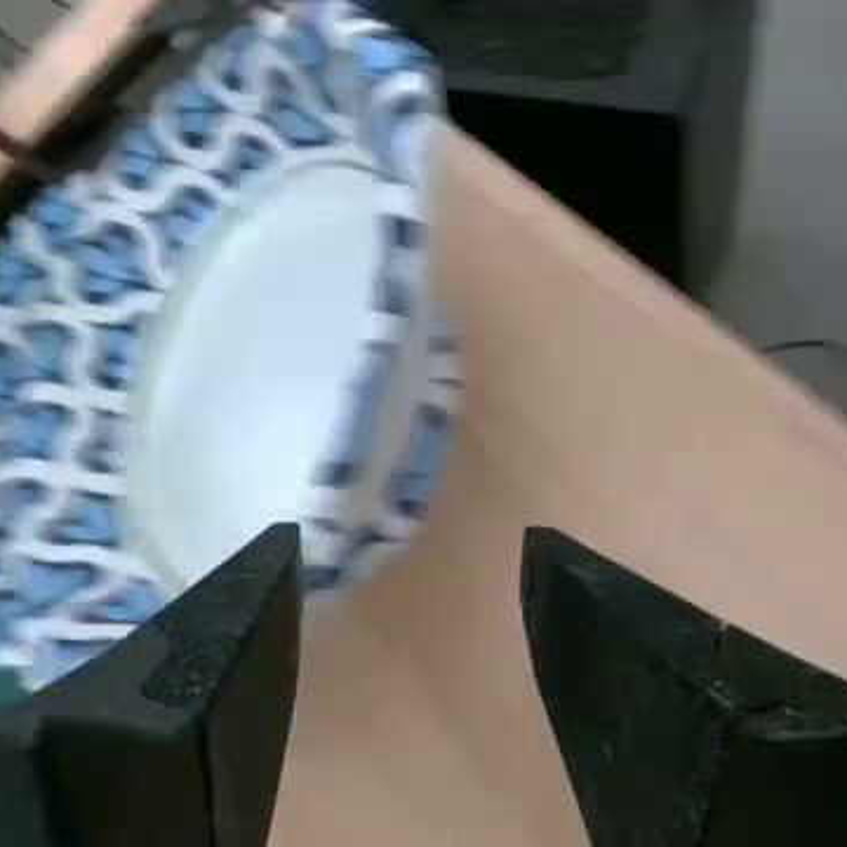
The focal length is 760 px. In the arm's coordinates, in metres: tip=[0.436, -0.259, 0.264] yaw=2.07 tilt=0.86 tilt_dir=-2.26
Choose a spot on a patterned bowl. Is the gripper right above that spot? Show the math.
Patterned bowl: at (196, 384)
Where the gripper would land: (537, 652)
Gap right in the image ≈ -0.103 m
Gap up in the image ≈ 0.091 m
Image right, in the arm's axes = (cos(yaw), sin(yaw)) = (cos(2.07), sin(2.07)) = (-0.479, 0.878)
Image up, in the arm's axes = (-sin(yaw), cos(yaw)) = (-0.878, -0.479)
Move = gap right * image right + gap up * image up = -0.103 * (-0.479, 0.878) + 0.091 * (-0.878, -0.479) = (-0.031, -0.134) m
Target = tip + move = (0.436, -0.259) + (-0.031, -0.134) = (0.405, -0.393) m
Distance to move = sqrt((-0.031)^2 + (-0.134)^2) = 0.138 m
Lined up (within 0.02 m)? 0.138 >= 0.02, so no
